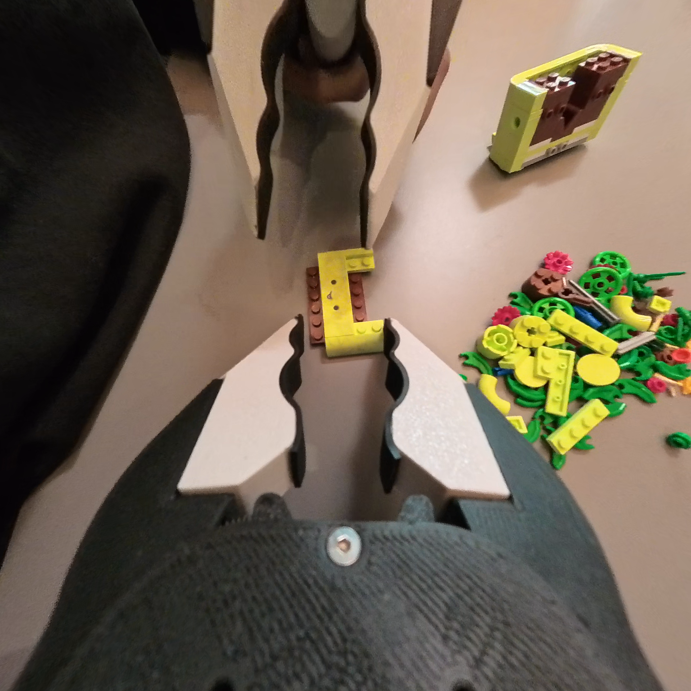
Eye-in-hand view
How far are the half-built brick block at x=560, y=112 and the small brick assembly at x=344, y=303 from each other (centimetres)? Digits only.
Answer: 16.2
How far is point x=496, y=72 located from the beige counter at x=523, y=231 (centimetres)? Digits only.
Answer: 14.4
Depth to the small brick assembly at x=344, y=303, please. Report lengths in centimetres. Digits only.
Answer: 15.9
What's the camera depth reading for point x=343, y=356 (centimetres)? Digits only.
Answer: 15.9
The beige counter at x=523, y=231 is how far from the camera (centimetres)? Digits only.
Answer: 17.7
is point x=687, y=109 nearer to camera compared to the half-built brick block at x=560, y=112
Answer: No.
which one is more distant point x=496, y=72 or point x=447, y=302
Answer: point x=496, y=72
